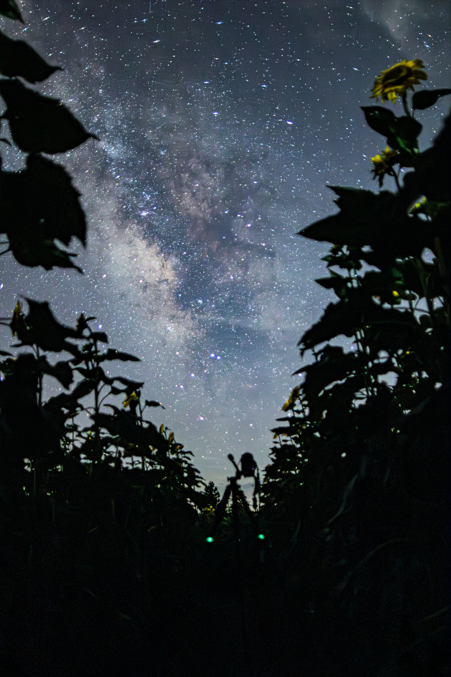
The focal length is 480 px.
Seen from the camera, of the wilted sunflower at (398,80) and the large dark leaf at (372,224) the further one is the wilted sunflower.
